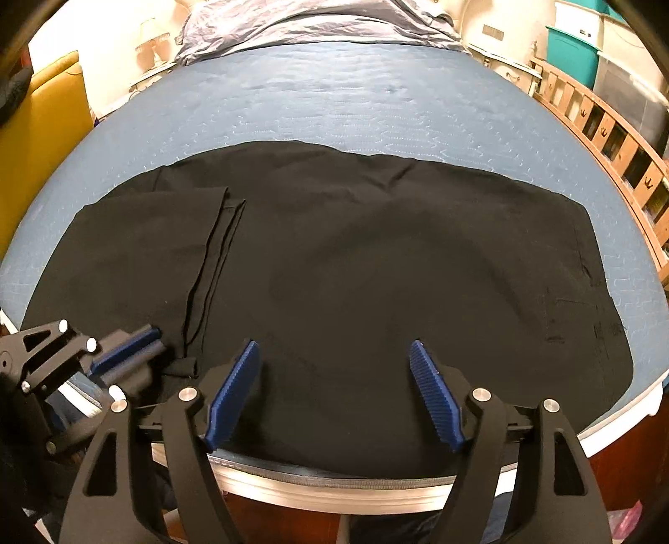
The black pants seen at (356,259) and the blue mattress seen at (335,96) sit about three hundred forty-nine millimetres from each other.
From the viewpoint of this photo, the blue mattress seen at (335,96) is three hundred fifty-two millimetres away.
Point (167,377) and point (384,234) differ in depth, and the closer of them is point (167,377).
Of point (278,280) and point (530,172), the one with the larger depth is point (530,172).
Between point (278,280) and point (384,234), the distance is seventy-six millimetres.
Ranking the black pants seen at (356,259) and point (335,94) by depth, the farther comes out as point (335,94).
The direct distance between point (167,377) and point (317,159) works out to two hundred four millimetres.
